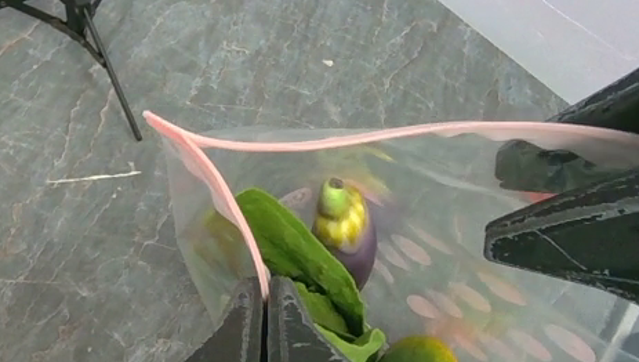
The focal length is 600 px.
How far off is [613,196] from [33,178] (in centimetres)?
40.6

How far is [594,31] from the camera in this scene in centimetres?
59.7

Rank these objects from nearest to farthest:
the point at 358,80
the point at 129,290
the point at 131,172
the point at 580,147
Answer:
the point at 580,147 → the point at 129,290 → the point at 131,172 → the point at 358,80

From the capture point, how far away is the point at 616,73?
0.611 metres

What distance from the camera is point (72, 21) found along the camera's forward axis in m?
0.462

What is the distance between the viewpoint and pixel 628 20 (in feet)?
1.871

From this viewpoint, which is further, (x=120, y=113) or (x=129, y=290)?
(x=120, y=113)

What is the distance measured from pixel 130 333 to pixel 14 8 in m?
0.289

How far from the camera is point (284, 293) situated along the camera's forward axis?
0.419 ft

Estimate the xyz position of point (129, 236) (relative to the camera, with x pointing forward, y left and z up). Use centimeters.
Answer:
(43.0, 14.1, -4.1)

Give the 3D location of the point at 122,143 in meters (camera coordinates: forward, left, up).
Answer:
(0.460, 0.155, 0.029)

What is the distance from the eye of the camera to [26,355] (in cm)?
37.6

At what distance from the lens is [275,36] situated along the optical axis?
545 mm

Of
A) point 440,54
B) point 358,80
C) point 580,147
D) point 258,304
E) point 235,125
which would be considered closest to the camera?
point 258,304

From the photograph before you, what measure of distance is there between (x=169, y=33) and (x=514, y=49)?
34.4cm

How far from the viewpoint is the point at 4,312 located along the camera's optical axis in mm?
383

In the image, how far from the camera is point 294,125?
1.681ft

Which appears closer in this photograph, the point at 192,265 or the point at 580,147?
the point at 580,147

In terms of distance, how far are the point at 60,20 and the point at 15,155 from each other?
0.120 meters

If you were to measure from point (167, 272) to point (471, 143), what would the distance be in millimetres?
311

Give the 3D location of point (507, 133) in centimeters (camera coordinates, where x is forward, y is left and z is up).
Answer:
(15.6, -4.7, 1.2)

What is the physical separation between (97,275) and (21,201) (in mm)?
79

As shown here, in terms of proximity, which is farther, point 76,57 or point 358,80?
point 358,80
